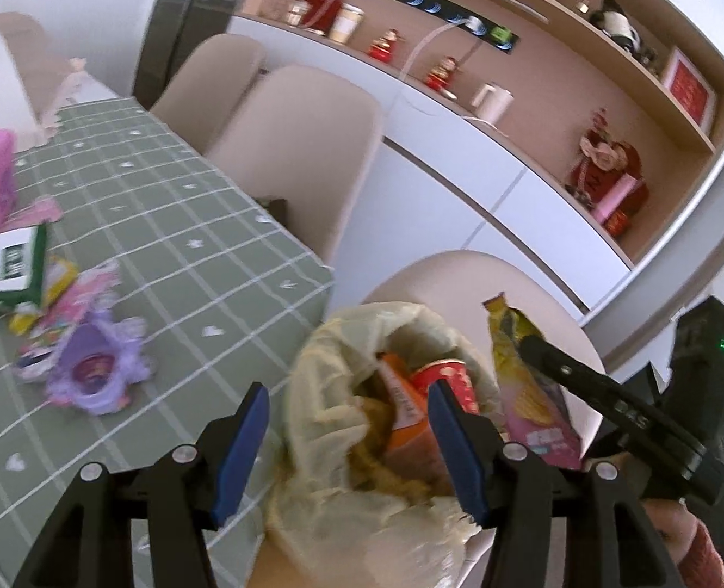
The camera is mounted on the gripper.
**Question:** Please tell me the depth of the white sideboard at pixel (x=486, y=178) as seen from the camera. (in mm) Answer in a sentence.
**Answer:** It's about 849 mm away.

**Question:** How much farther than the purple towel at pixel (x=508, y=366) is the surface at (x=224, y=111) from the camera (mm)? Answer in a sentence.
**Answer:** This photo doesn't show any purple towel.

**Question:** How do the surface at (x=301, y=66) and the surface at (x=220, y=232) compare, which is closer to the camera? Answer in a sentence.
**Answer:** That's the surface at (x=220, y=232).

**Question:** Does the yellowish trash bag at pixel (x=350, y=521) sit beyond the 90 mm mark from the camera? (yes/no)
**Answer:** Yes.

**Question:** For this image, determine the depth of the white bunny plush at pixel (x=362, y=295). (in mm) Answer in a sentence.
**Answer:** I don't see a white bunny plush.

